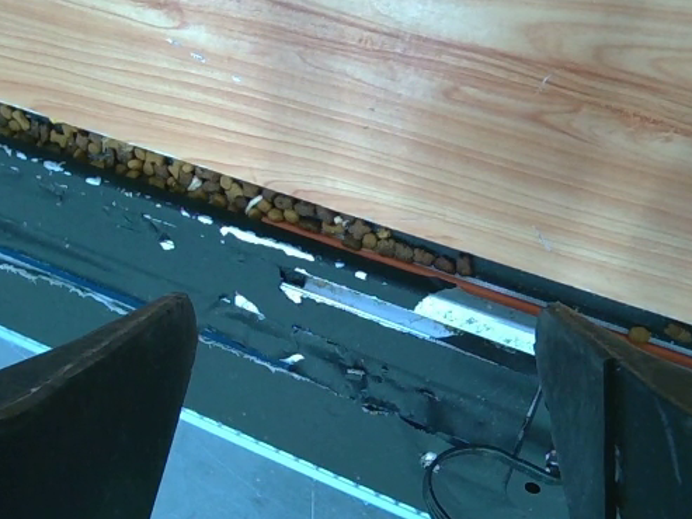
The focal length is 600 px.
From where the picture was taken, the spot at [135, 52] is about 22.6 centimetres away.
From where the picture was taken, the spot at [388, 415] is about 26.1 centimetres away.
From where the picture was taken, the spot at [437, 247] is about 22.8 centimetres away.
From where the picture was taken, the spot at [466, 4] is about 16.7 centimetres away.
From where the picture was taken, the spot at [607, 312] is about 20.4 centimetres away.
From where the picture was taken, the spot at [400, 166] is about 20.1 centimetres away.
